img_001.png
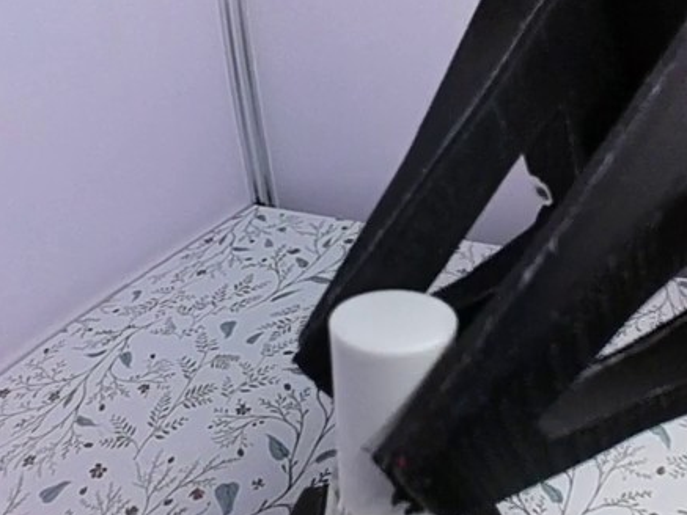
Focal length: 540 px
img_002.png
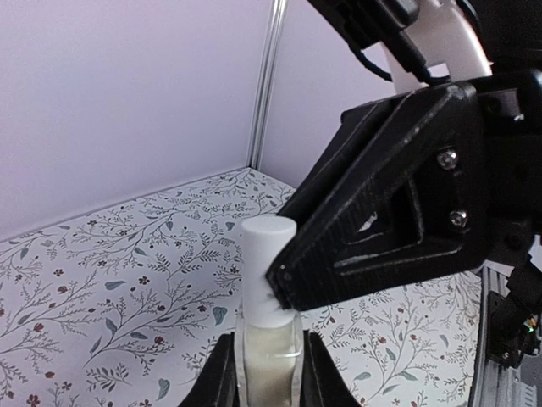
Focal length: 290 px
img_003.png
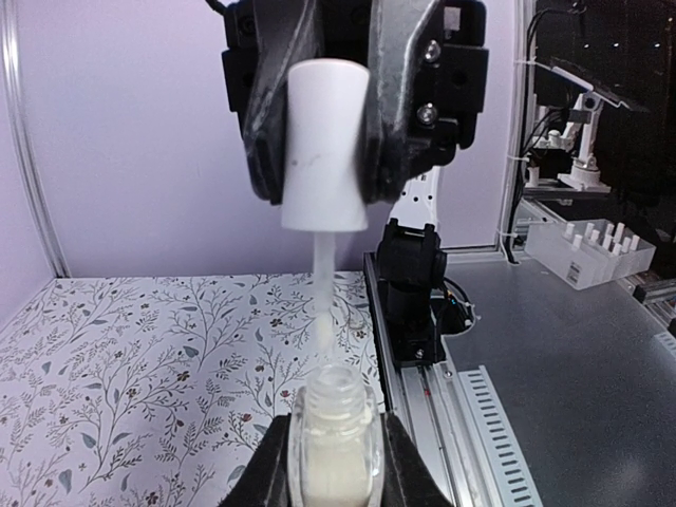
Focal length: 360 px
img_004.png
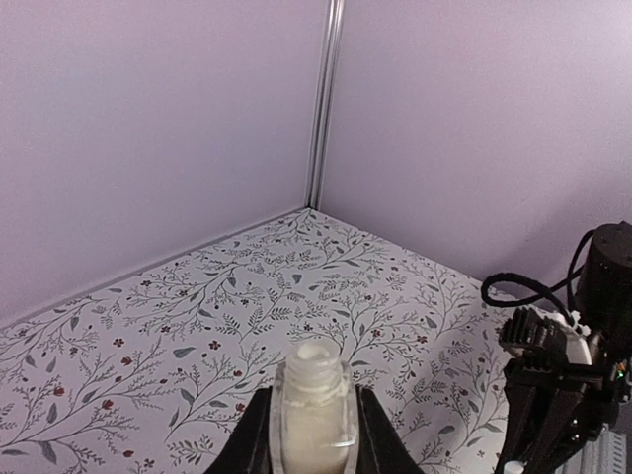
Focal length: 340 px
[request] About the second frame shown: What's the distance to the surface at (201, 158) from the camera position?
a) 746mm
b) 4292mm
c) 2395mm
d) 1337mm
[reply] a)
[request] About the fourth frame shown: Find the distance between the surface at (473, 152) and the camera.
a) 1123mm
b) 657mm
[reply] b)
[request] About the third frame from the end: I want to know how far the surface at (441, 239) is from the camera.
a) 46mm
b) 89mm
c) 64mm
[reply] b)
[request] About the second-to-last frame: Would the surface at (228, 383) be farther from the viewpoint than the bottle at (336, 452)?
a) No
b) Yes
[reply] b)
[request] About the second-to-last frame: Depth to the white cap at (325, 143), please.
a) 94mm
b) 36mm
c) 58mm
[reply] c)
